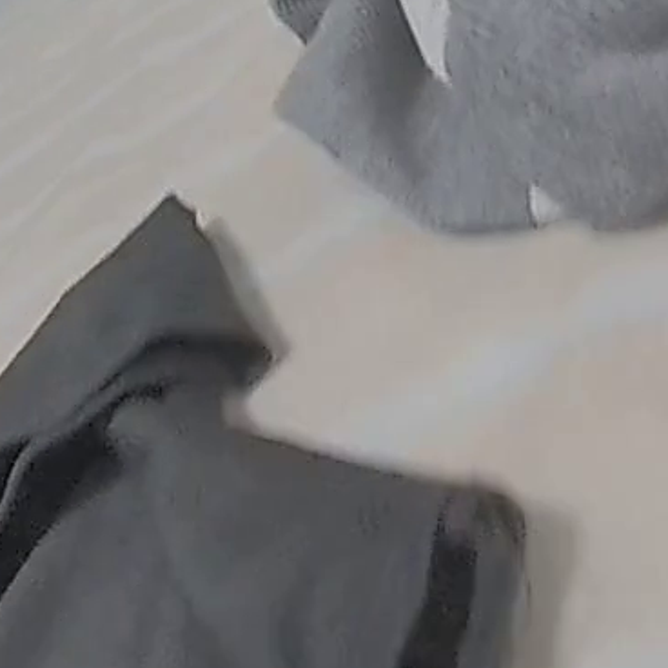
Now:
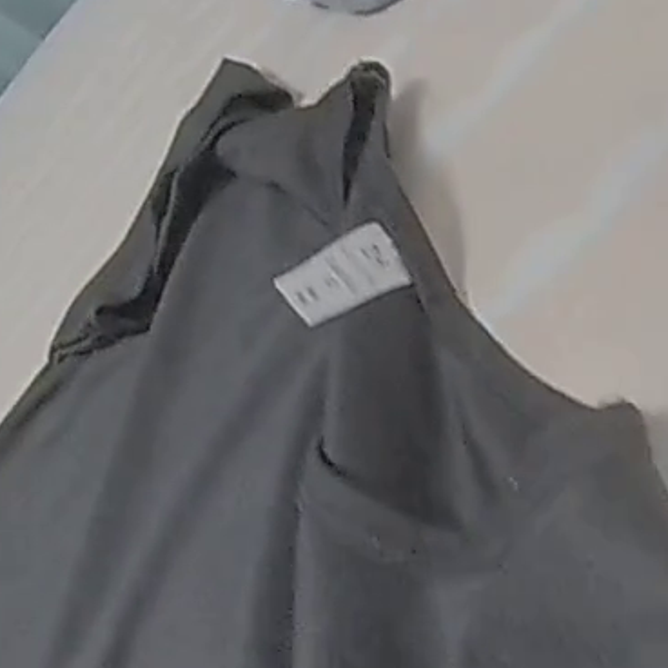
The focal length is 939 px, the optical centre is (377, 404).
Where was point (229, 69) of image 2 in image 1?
[172, 232]
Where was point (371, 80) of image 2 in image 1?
[475, 506]
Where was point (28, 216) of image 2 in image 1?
out of view
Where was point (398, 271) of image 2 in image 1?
out of view
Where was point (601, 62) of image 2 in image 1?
out of view
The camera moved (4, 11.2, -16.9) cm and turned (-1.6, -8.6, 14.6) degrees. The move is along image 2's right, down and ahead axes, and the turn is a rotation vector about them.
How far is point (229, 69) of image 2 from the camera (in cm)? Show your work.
Match in image 1: (172, 232)
Lens distortion: too large to triangulate
Depth by eye: about 42.2 cm
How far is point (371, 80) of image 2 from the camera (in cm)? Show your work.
Match in image 1: (475, 506)
Lens distortion: too large to triangulate
Depth by eye: about 30.4 cm
